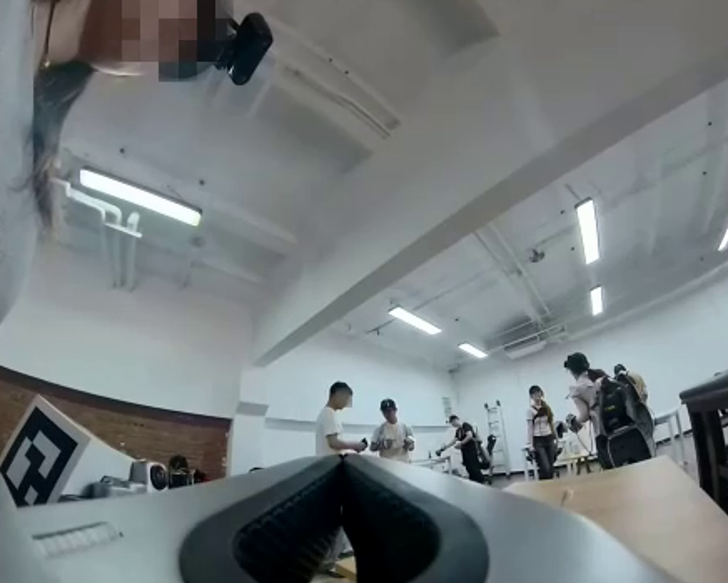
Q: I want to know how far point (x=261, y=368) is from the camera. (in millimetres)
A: 2635 mm
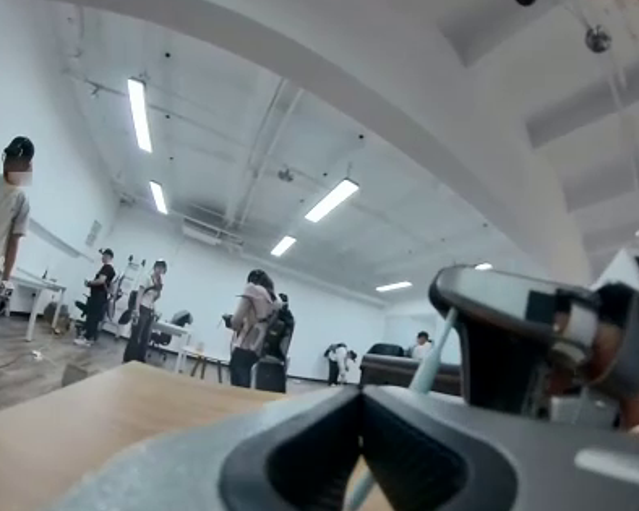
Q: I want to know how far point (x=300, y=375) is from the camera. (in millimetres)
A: 4425 mm
